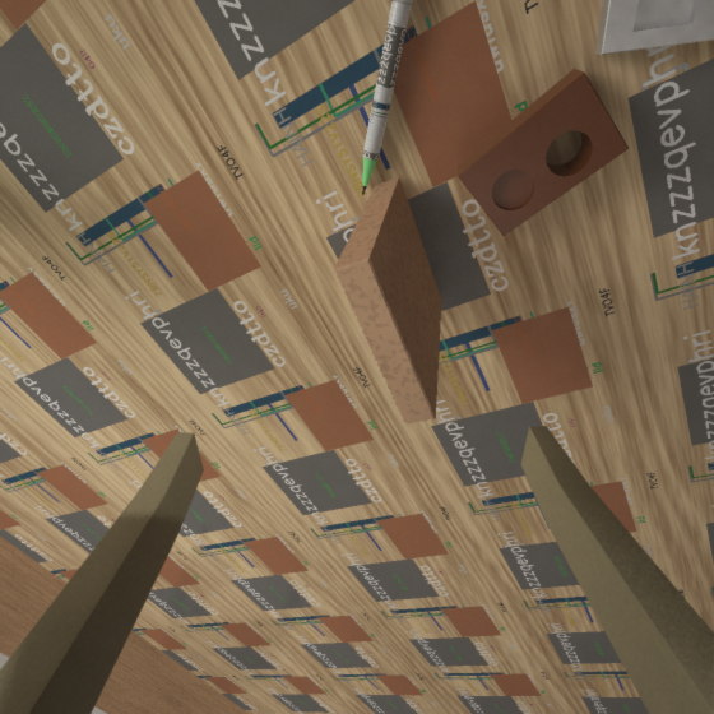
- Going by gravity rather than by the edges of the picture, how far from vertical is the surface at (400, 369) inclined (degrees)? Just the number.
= 90
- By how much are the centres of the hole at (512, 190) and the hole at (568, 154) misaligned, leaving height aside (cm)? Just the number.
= 3.0
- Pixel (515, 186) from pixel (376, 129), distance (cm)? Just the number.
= 8.2
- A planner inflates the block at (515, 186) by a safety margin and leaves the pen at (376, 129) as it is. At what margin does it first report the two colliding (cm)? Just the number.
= 4.5
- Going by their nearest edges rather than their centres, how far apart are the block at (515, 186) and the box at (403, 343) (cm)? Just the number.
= 3.3
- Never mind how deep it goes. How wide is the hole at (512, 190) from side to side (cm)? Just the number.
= 2.2
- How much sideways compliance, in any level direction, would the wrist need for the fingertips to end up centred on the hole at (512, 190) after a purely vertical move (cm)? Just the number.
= 5.4
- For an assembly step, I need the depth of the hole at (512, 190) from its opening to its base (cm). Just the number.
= 0.4
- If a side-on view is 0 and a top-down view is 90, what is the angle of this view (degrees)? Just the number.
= 53
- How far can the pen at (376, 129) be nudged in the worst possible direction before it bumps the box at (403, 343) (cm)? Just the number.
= 0.4
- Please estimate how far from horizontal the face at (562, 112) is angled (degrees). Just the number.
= 0
